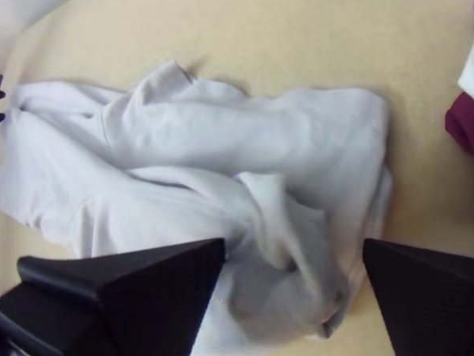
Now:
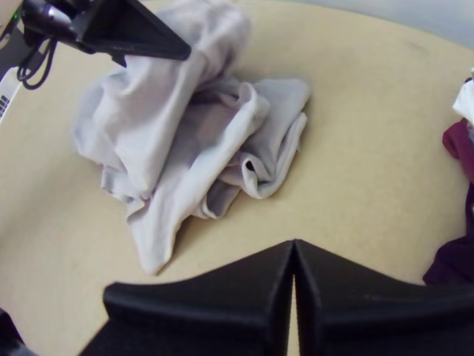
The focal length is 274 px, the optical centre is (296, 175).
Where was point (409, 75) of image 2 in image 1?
[375, 4]
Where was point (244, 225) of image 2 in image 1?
hidden
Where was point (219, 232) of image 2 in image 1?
hidden
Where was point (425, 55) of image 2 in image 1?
out of view
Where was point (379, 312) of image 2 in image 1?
on the gripper
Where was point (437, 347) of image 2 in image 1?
on the gripper
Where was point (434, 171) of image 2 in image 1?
[433, 181]
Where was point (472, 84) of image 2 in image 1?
out of view
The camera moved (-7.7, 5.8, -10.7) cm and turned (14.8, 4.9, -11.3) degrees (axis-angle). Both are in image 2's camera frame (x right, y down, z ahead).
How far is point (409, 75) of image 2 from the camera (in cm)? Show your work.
In image 1: (375, 4)
Lens distortion: too large to triangulate
Estimated depth: about 29.1 cm
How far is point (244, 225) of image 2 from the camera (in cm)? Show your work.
In image 1: hidden, so can't triangulate
Estimated depth: about 24.7 cm
